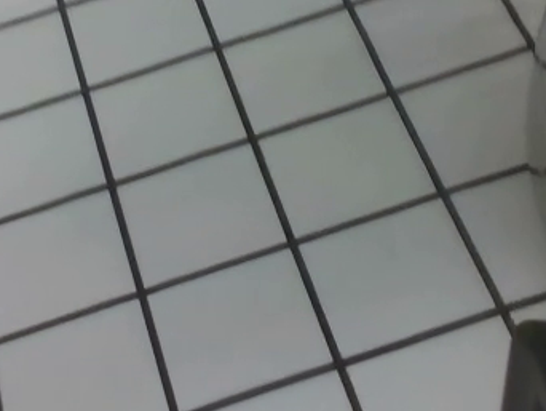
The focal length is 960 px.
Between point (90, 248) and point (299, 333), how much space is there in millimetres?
75

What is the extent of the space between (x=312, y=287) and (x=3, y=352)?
99 millimetres

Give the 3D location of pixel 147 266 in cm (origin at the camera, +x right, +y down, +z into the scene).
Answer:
(-4.1, 2.0, 31.4)

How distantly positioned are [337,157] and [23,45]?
13.1 cm

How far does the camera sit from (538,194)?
1.025ft

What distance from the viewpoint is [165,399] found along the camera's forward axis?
292 mm

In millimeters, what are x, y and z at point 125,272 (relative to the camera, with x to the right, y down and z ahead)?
(-48, 22, 314)

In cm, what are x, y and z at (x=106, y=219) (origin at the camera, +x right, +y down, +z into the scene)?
(-5.6, 0.5, 32.4)

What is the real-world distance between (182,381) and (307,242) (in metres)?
0.060

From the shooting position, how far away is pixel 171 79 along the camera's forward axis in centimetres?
35.1

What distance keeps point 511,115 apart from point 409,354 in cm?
9.3

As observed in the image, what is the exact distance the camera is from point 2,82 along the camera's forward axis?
0.356 metres

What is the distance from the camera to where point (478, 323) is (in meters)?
0.298

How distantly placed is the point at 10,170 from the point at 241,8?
10.7cm

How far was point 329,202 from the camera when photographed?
321mm

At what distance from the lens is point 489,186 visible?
320 mm

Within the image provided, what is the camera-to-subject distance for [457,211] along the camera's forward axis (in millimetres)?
317

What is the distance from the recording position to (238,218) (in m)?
0.321
